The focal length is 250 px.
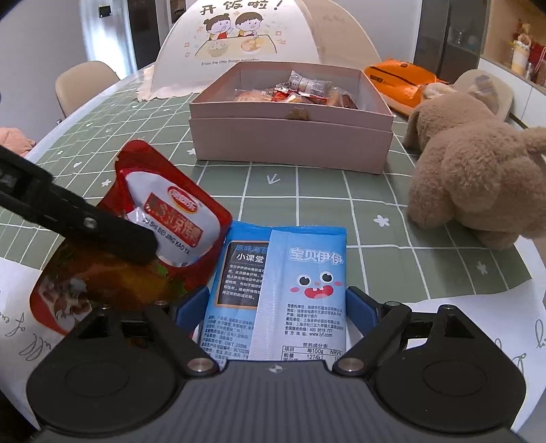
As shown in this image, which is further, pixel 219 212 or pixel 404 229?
pixel 404 229

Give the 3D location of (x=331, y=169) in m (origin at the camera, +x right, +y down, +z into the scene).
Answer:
(0.058, -0.062, 0.254)

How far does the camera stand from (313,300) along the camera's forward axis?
13.2 centimetres

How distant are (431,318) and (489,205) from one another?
0.10 metres

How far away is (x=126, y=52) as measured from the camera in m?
2.23

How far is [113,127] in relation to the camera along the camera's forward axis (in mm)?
355

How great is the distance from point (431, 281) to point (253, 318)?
0.446 feet

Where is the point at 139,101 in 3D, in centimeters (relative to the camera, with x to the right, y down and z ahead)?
(-29.0, -27.2, 43.6)

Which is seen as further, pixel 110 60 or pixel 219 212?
pixel 110 60

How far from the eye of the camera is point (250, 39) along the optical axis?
1.323 feet

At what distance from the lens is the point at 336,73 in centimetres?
33.9

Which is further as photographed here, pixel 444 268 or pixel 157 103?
pixel 157 103

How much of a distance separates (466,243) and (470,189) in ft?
0.31

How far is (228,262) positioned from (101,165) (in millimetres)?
266

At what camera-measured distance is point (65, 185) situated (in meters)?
0.25

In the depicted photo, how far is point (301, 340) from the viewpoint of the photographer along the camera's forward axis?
0.12m

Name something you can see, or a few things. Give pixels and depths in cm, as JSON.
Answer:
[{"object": "pink box", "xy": [290, 140], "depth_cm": 23.7}, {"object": "domed food cover", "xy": [239, 44], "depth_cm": 40.8}, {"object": "orange bag", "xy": [399, 82], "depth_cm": 35.0}, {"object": "blue packet", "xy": [280, 290], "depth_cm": 13.5}, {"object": "plush bear", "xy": [478, 170], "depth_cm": 11.6}]

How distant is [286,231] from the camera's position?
16.4 centimetres
